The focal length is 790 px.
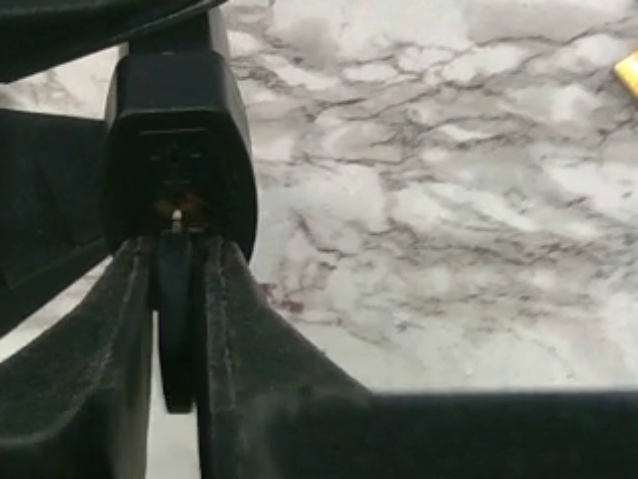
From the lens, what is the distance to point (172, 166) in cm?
14.1

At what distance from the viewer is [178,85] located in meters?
0.14

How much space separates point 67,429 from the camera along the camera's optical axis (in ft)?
0.22

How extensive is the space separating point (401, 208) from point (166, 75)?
0.716 feet

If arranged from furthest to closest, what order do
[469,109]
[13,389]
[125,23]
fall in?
1. [469,109]
2. [125,23]
3. [13,389]

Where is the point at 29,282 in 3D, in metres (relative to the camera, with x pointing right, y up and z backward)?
(-0.068, -0.010, -0.179)

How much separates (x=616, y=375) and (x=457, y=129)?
0.373ft

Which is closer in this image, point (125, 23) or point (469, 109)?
point (125, 23)

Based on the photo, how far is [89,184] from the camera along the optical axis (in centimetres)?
18.9

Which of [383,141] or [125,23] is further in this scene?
[383,141]

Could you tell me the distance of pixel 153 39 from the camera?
144 mm

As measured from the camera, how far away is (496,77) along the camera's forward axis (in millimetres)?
344

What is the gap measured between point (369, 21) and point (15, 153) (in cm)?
21.2

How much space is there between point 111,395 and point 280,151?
0.930ft

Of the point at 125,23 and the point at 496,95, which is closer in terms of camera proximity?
the point at 125,23

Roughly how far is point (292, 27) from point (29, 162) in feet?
0.67

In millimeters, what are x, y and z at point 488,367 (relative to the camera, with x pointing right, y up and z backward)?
(66, -50, -330)

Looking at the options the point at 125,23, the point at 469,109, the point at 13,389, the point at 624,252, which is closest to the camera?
the point at 13,389

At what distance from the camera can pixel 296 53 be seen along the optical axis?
0.37 m

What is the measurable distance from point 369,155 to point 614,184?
9.9 centimetres

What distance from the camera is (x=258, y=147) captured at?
0.36 m

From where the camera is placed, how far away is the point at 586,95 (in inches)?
13.18

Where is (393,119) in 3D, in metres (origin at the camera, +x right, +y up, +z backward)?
(0.032, 0.053, -0.352)
